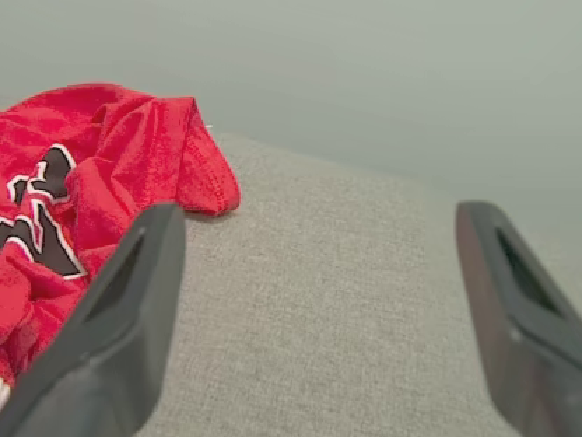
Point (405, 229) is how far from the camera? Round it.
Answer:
around 43 centimetres
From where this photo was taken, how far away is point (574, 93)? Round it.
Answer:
around 73 centimetres
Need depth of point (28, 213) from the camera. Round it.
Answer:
around 32 centimetres
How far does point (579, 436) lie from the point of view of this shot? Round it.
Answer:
around 7 centimetres
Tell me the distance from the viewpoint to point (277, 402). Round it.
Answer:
around 28 centimetres
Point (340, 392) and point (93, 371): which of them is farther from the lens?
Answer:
point (340, 392)
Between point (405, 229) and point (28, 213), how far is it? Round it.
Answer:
around 22 centimetres
